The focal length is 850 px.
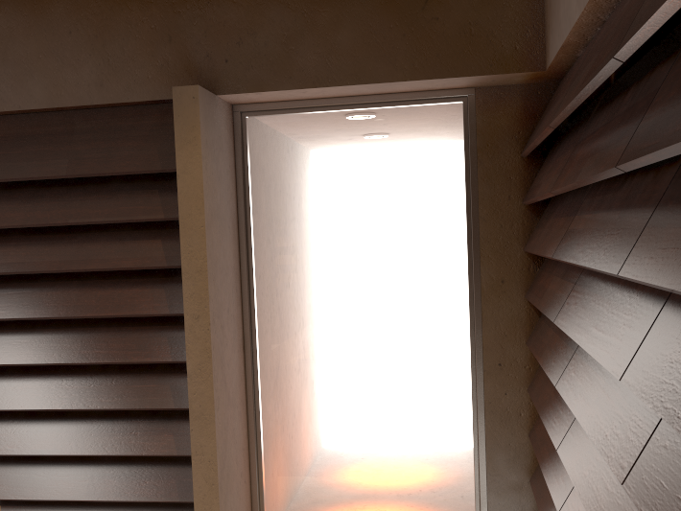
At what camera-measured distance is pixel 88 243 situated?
3.43 m

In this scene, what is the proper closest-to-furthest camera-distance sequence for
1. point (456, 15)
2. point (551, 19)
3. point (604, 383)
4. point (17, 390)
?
point (604, 383)
point (551, 19)
point (456, 15)
point (17, 390)

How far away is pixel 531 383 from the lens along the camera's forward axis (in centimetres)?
345

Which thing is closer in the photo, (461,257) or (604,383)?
(604,383)

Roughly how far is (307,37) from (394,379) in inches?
56.5

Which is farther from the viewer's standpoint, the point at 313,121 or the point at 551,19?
the point at 313,121

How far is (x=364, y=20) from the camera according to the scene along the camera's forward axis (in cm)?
329

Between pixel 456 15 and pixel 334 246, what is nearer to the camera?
pixel 456 15

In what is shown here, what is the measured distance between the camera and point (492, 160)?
11.4 feet

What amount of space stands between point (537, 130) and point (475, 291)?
74 cm

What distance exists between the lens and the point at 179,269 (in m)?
3.43

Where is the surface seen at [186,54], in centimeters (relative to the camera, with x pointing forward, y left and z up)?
(338, 61, 80)

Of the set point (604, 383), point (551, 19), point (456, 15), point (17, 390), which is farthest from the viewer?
point (17, 390)

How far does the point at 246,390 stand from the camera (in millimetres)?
3644

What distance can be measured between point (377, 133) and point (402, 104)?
154 millimetres

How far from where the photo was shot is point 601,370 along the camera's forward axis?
6.88 feet

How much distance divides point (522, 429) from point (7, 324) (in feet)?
7.19

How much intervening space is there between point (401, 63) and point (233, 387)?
144 cm

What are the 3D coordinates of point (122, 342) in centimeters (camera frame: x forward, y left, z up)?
(341, 89, -35)

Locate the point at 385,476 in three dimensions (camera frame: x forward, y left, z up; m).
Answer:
(3.61, -0.19, -0.95)

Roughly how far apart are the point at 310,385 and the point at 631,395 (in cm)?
203

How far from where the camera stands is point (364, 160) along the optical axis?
11.8 feet

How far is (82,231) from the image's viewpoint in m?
3.46
